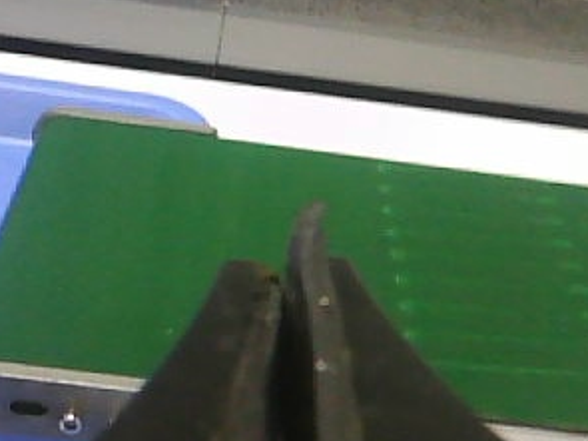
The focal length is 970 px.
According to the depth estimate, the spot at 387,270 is 38.6 cm from the camera.
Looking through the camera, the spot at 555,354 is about 36.3 cm away.
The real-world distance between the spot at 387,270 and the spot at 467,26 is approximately 26.4 cm.
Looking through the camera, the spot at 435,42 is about 61.1 cm away.
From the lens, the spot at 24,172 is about 40.1 cm away.
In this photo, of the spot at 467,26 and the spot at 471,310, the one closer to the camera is the spot at 471,310.
